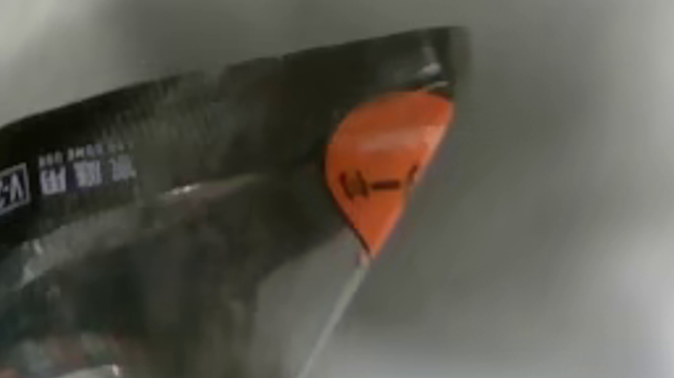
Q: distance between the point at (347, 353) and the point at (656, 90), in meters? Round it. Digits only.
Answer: 0.06
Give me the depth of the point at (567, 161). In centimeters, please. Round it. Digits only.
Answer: 13
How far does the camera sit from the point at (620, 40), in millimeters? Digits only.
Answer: 125
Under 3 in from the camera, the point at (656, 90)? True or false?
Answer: false
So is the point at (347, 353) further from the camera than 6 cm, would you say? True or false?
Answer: true
